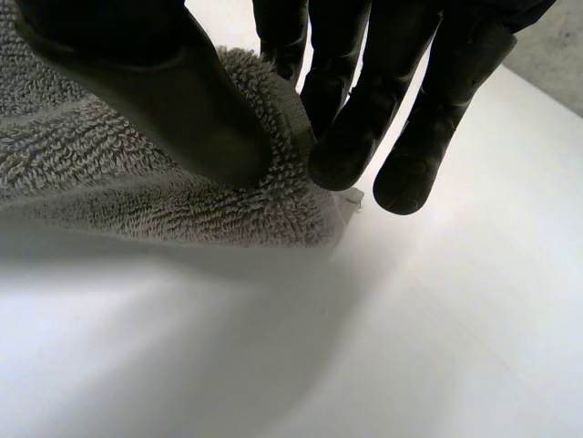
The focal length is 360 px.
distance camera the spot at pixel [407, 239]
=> It's about 243 millimeters away.
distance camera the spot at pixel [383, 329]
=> It's about 196 millimeters away.
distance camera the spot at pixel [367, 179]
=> It's about 269 millimeters away.
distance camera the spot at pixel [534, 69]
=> It's about 581 millimeters away.
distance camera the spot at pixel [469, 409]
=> It's about 187 millimeters away.
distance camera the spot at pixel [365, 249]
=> It's about 224 millimeters away.
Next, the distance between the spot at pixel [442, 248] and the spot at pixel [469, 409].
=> Close to 101 millimeters.
